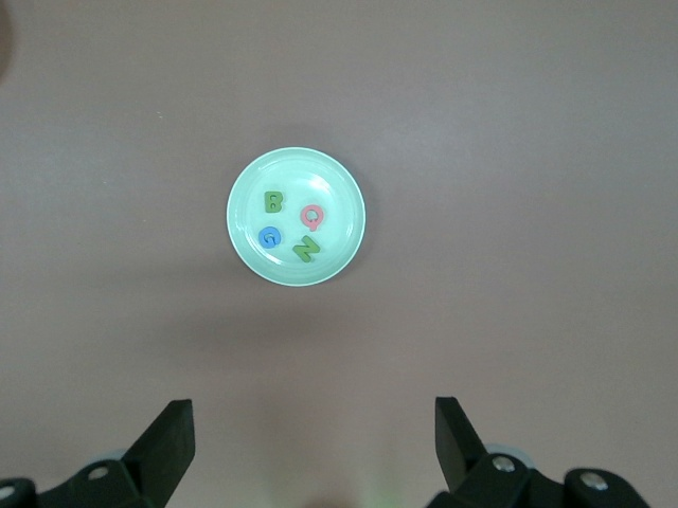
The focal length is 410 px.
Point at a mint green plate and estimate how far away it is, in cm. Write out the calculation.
Pixel: (295, 209)
Edges: (296, 147), (296, 286)
Size in the image = 286 − 147 = 139 px
Real size ≈ 19.9 cm
Depth = focal length × real size / size in the image = 410 × 19.9 / 139 = 58.7 cm
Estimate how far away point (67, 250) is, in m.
0.621
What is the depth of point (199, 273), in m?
0.623
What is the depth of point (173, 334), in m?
0.638
